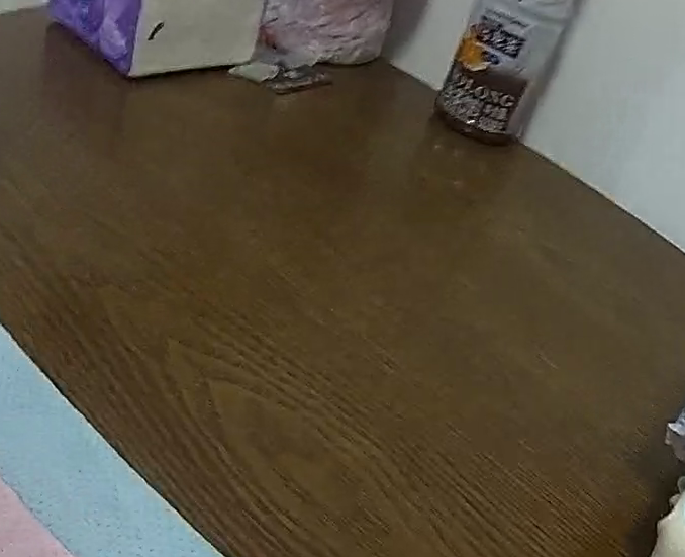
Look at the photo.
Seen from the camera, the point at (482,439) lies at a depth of 29.2 centimeters.
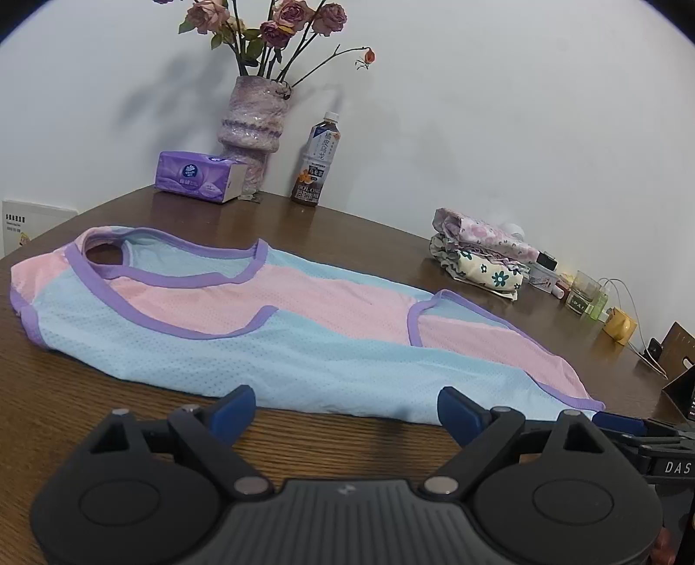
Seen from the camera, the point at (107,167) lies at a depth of 59.7 centimeters.
